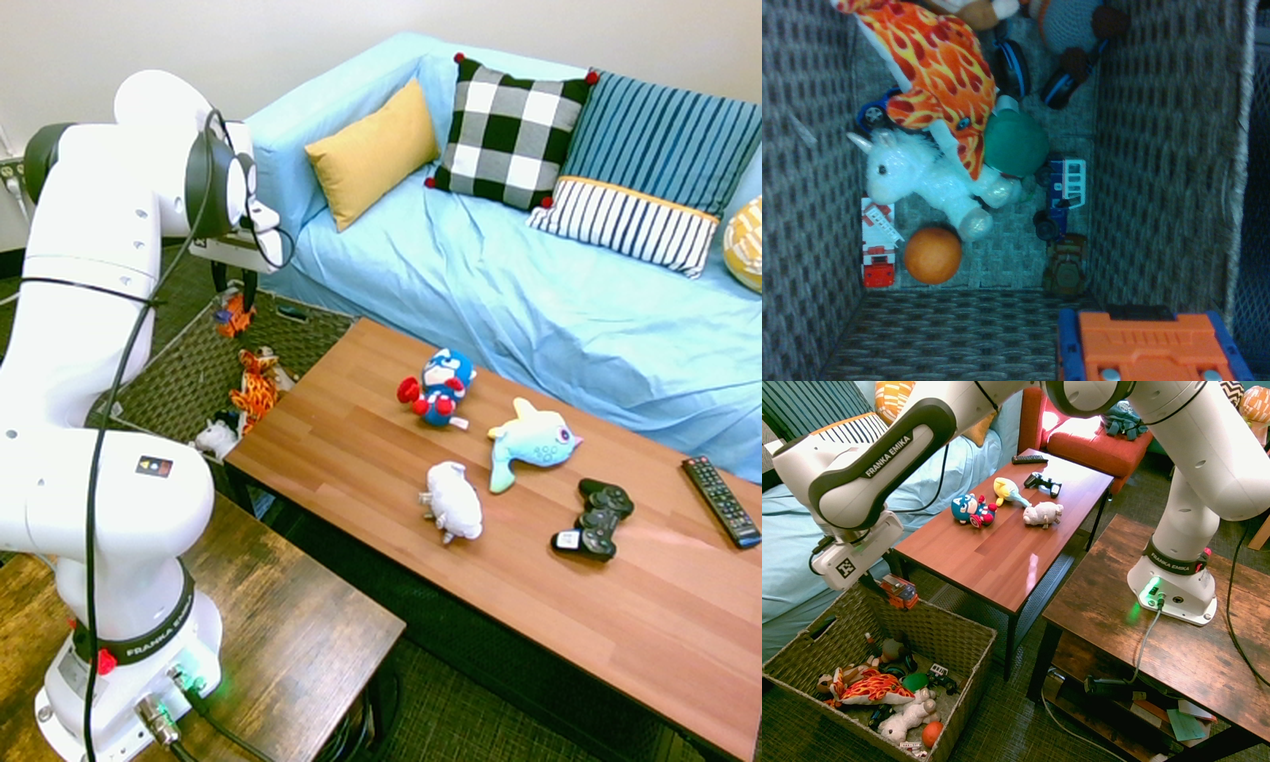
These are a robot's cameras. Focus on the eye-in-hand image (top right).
Q: Is the ladder at (x=883, y=223) more distant from the camera than 30 centimeters? Write 1 for yes and 0 for no.
A: 1
Q: Is the round orange ball at (x=933, y=255) more distant from the camera than 100 centimeters? Write 1 for yes and 0 for no.
A: 0
Q: Is the point at (x=1059, y=132) more distant from the camera than 200 centimeters? Write 1 for yes and 0 for no.
A: 0
